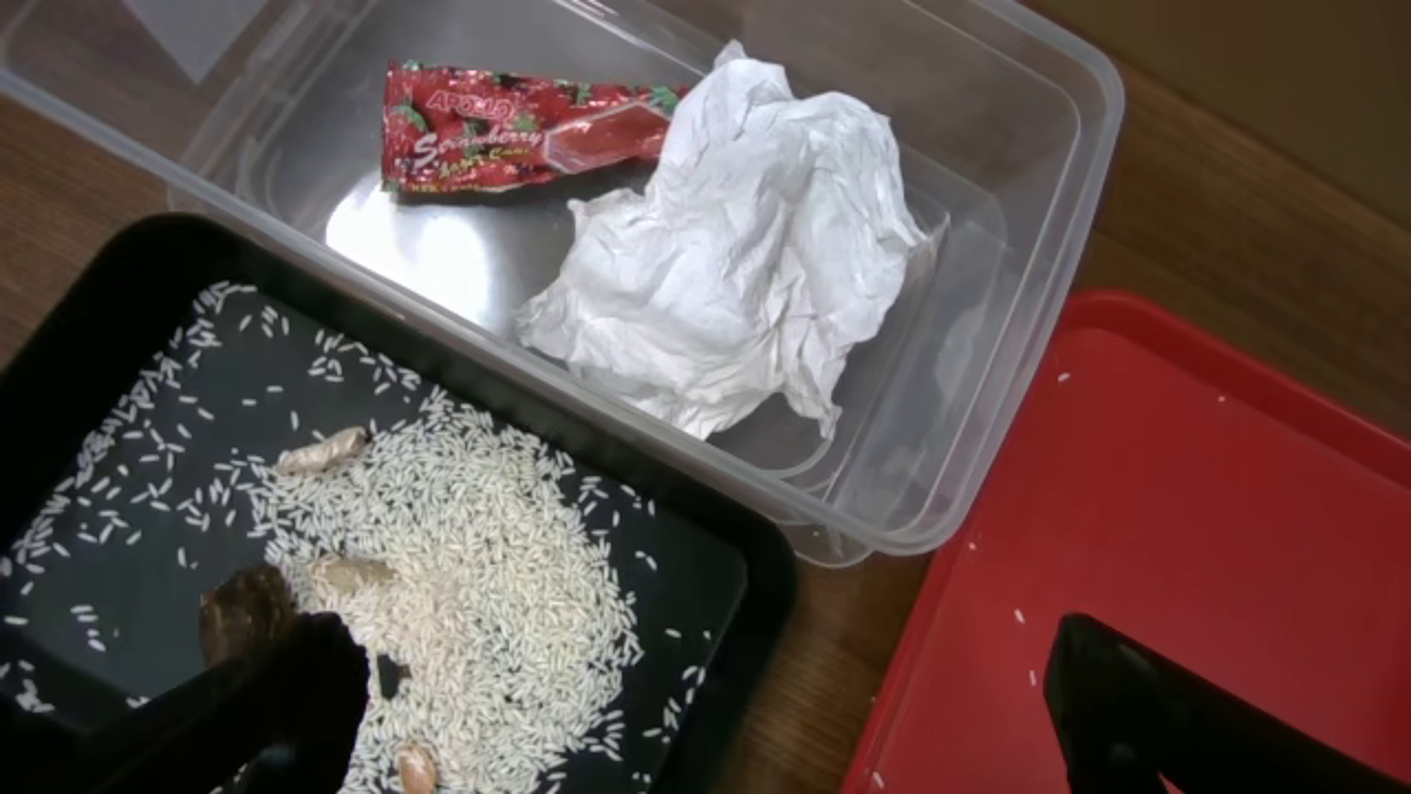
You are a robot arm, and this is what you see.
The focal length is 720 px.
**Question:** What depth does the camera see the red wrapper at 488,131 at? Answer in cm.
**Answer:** about 30.1 cm

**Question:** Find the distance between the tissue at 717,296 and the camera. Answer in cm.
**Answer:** about 26.6 cm

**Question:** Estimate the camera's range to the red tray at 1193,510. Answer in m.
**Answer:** about 0.320 m

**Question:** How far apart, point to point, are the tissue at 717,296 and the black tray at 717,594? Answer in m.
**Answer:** about 0.118 m

